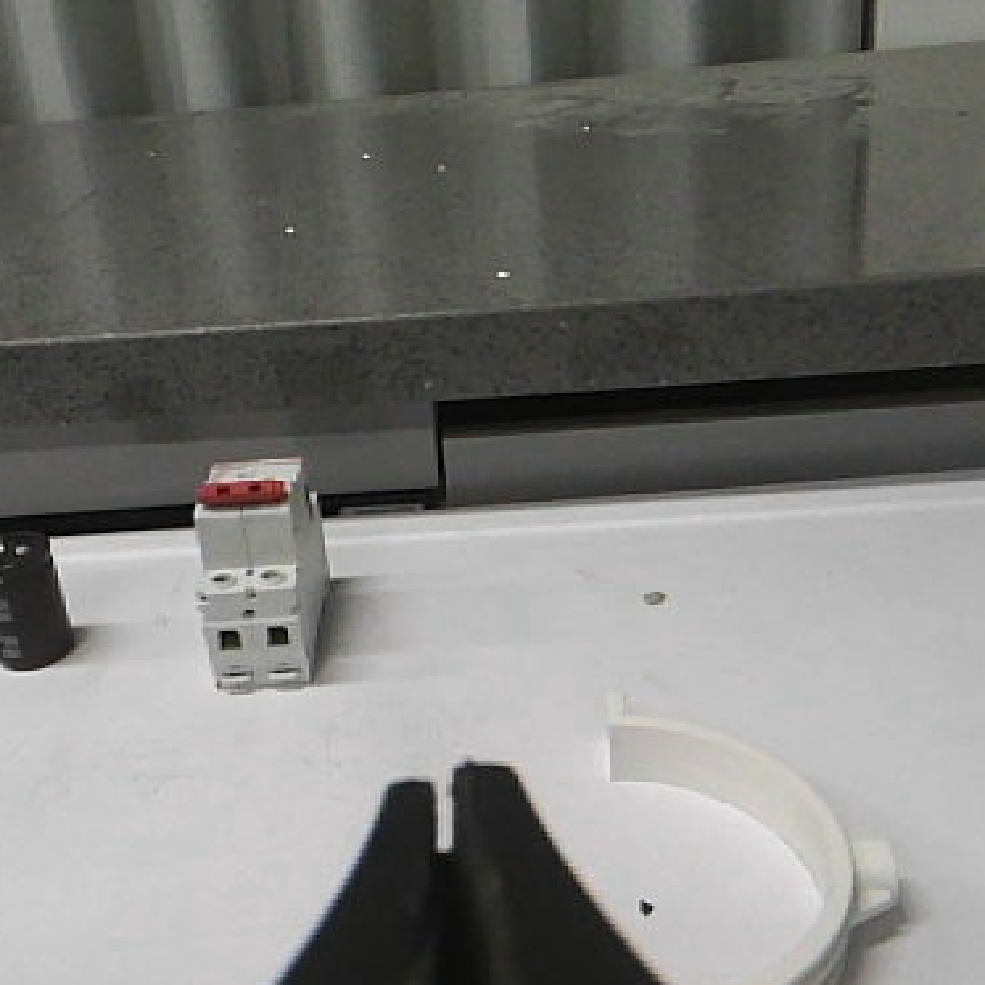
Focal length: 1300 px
If a robot asked for the item further left, in the camera's view, chose wrongly, which did it take, the cylinder at [14, 577] or the breaker?
A) the breaker
B) the cylinder
Answer: A)
Which way do you tap the cylinder at [14, 577], right or left in this view, to close the gap between it and the breaker?
A) left
B) right
Answer: B)
